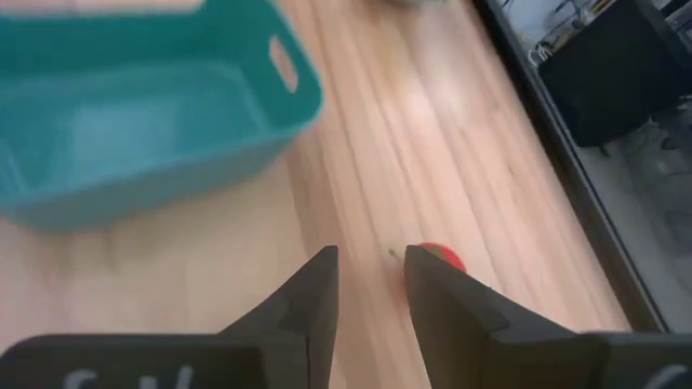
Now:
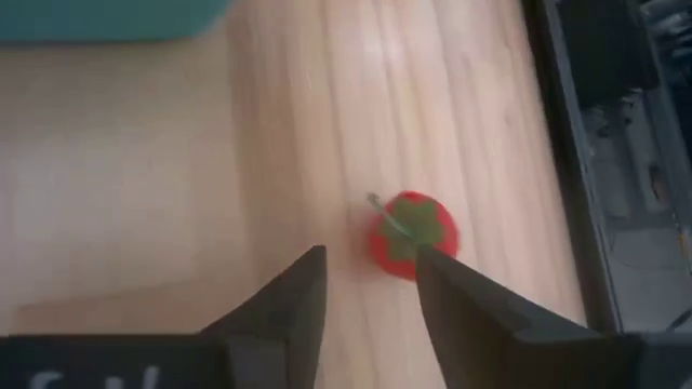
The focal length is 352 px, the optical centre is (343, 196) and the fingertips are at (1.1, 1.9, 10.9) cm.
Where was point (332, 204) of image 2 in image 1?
[371, 262]
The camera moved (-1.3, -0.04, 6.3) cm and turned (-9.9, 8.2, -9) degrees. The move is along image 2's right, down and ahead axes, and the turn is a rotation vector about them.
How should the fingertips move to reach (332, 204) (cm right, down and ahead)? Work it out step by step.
In image 1: (371, 262)
Lens distortion: small
Corrected for the turn = (371, 262) rotated by (9.9, -8.2, 9) degrees = (315, 200)
Shift in x = 315 - 332 = -17 px
Pixels from centre = 315 - 343 = -28 px
Depth = (focal length * move right - pixels from centre * move ahead) / shift = (352 * (-1.3) - (-28) * 6.3) / (-17) = (-457.6 - (-176.4)) / (-17) = -281.2 / (-17) = 16.5 cm
Right of the camera = (x - centre x) * depth / focal length = (332 - 343) * 16.5 / 352 = -0.5 cm
Down from the camera = (y - centre y) * depth / focal length = (204 - 196) * 16.5 / 352 = 0.4 cm
From the fingertips = (right, down, depth) - fingertips = (-0.5, 0.4, 16.5) - (1.1, 1.9, 10.9) = (-1.6, -1.5, 5.6) cm
Would closing now pinch that exact spot? no
